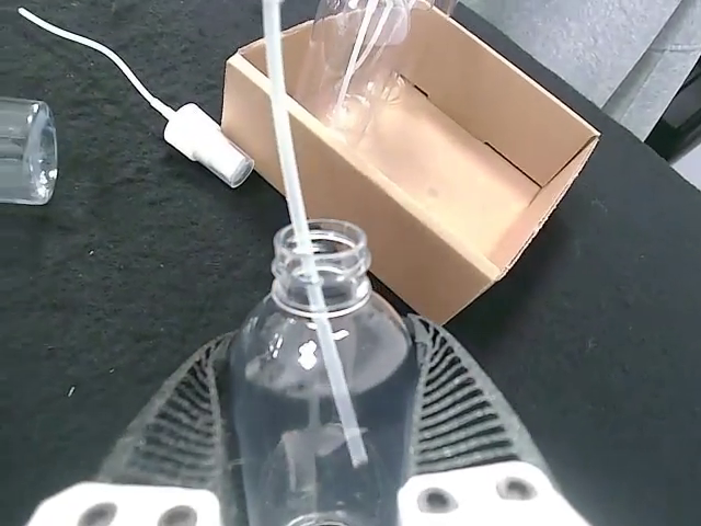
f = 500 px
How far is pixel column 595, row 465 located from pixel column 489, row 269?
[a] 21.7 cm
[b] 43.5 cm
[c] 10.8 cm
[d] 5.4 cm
[c]
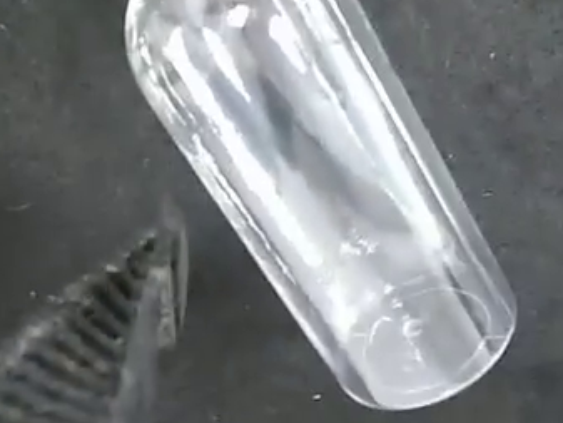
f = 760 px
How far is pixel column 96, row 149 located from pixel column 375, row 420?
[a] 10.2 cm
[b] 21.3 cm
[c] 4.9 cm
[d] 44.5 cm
[a]
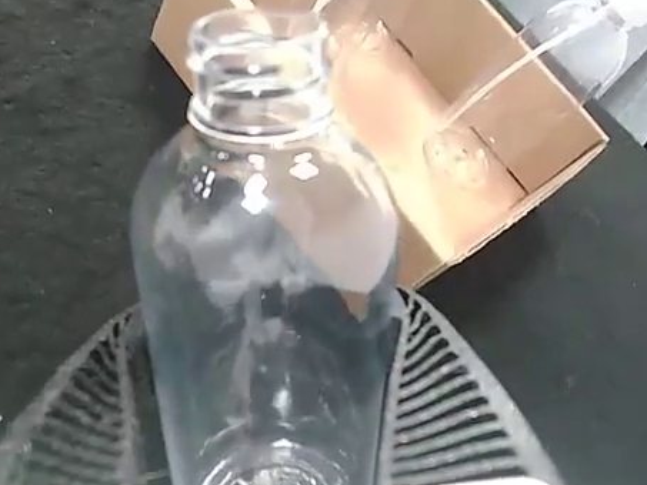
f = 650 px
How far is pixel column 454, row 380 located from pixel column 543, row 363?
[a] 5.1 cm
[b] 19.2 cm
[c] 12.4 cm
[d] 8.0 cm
[b]
